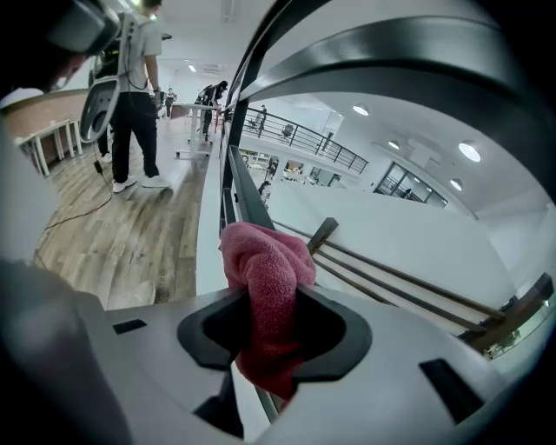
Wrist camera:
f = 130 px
Measured in 3D, the distance from point 185,171 to point 255,323 is 1.96 m.
The distance from the camera to point 174,177 is 1.33 m.
In the real scene, point 380,224 and point 174,177 are separated by 2.48 m, point to point.
Seen from the camera, point 386,255 lies at a depth of 1.18 m.
